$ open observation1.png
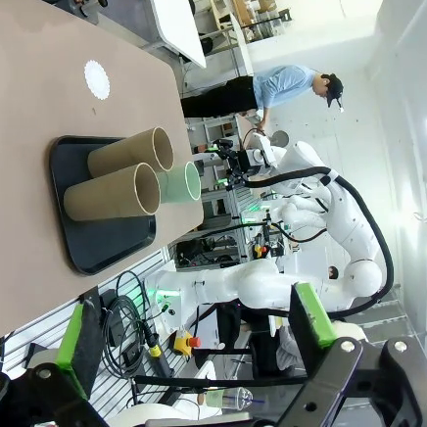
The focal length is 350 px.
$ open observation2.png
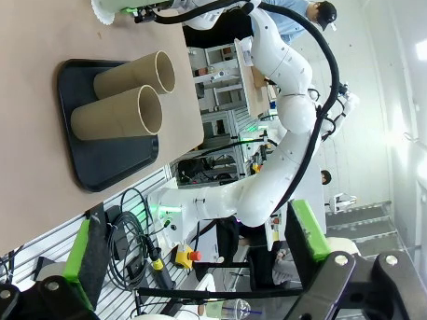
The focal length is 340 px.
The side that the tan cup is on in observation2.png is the left.
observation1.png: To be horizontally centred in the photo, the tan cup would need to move right.
